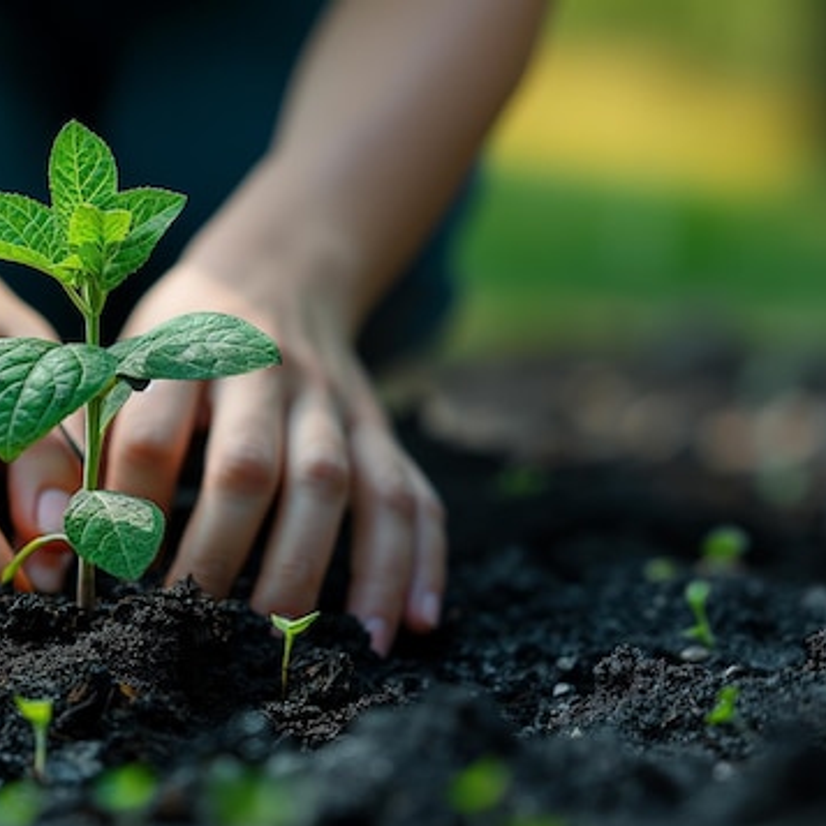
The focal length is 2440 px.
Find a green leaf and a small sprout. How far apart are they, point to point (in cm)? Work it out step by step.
Green leaf: pixel (195, 350), depth ≈ 81.4 cm
Small sprout: pixel (89, 366), depth ≈ 79.4 cm
Difference across the image ≈ 3.6 cm
Depth difference = 81.4 − 79.4 = 2.0 cm
Straight-line distance = √(difference across the image² + depth difference²) = √(3.6² + 2.0²) = 4.1 cm
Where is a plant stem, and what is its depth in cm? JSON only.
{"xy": [91, 431], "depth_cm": 84.1}
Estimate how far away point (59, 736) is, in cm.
79.6
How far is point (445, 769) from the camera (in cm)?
70.7
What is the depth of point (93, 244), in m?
0.82
